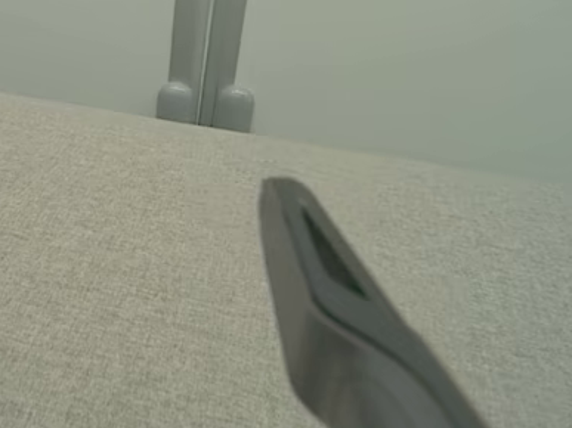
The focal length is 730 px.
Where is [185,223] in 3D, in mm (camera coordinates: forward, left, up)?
(347, 47, -5)

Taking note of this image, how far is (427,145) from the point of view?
784 mm

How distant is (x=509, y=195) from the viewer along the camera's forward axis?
0.436 metres

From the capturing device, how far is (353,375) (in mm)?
85

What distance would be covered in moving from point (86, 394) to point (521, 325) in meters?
0.183

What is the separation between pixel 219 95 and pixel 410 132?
0.191m

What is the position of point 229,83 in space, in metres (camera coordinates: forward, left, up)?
(0.758, 0.057, 0.134)

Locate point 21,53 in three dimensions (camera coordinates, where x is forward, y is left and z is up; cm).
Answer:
(72.9, 27.6, 16.9)

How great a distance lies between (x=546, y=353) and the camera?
327 mm

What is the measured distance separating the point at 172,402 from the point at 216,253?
88mm

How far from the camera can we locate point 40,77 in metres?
0.743

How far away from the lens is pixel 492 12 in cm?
70.7

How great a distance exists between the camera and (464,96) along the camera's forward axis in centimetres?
75.6

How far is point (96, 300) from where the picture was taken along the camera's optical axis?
0.950 feet

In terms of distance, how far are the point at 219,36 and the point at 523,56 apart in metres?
0.276

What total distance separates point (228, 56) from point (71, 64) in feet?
0.542

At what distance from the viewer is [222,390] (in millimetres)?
268
